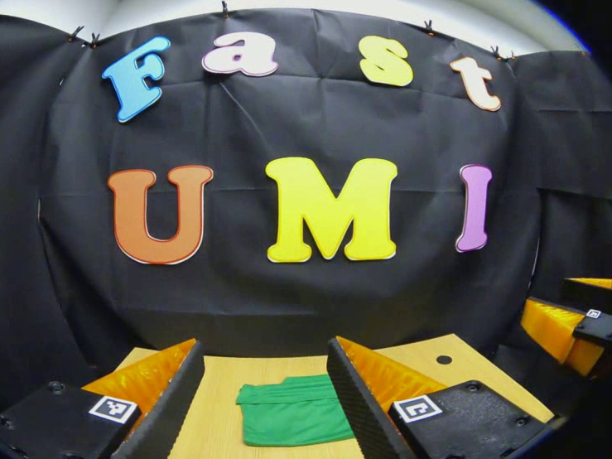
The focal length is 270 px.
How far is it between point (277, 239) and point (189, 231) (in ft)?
0.772

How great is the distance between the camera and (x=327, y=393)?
56.5 cm

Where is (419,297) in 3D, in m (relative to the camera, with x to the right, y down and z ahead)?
(0.359, 0.235, 0.750)

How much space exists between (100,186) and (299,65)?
0.715 meters

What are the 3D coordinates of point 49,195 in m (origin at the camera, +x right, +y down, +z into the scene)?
(-0.755, -0.126, 0.504)

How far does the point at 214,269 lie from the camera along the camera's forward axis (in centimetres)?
65.7

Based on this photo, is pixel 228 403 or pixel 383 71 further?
pixel 383 71

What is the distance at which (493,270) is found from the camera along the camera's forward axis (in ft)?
2.404

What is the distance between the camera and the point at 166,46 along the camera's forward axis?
0.561m

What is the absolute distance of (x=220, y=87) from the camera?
0.622 meters

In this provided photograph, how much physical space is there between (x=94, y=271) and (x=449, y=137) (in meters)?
1.194

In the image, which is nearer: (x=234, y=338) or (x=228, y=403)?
(x=228, y=403)

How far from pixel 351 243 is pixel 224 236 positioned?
1.086ft

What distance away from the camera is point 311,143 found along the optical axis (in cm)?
66.8

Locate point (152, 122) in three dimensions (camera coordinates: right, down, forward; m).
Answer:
(-0.429, -0.361, 0.614)

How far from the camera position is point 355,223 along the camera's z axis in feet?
2.273

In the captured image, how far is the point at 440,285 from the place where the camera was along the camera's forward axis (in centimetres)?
75.0

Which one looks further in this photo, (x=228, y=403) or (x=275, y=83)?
(x=275, y=83)

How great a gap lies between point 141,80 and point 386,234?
0.897 metres

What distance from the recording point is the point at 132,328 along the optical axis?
24.23 inches

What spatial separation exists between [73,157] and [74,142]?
61mm
